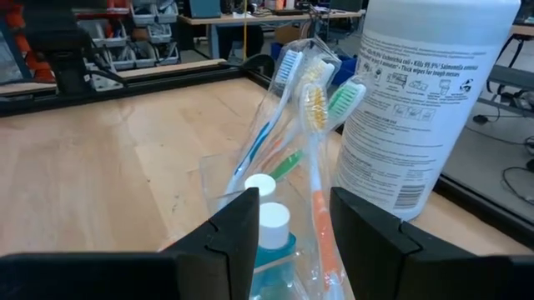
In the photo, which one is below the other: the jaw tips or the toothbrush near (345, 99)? The jaw tips.
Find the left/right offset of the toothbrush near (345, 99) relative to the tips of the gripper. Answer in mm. 40 mm right.
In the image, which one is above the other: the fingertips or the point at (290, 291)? The fingertips.
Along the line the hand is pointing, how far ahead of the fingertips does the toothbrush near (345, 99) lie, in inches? About 3.2 in.
